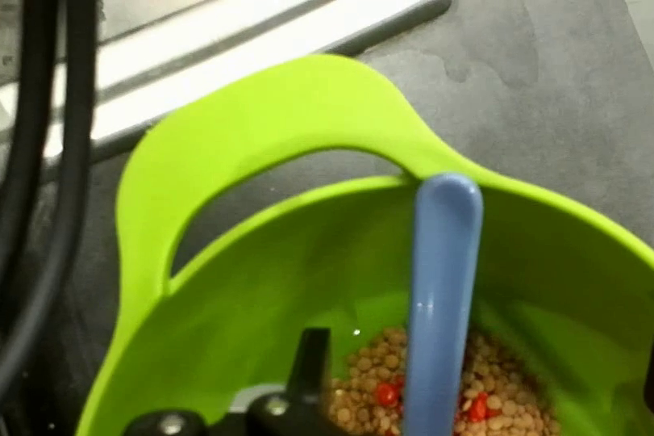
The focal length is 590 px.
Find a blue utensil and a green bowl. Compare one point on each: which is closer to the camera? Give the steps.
Blue utensil: at (443, 315), depth: about 16.5 cm
Green bowl: at (254, 291), depth: about 19.1 cm
Comparison: 16.5 < 19.1
Closer: blue utensil
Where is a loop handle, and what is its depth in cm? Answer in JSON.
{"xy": [262, 121], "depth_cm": 16.1}
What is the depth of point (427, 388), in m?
0.176
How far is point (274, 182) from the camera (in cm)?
24.5
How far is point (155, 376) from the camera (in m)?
0.177
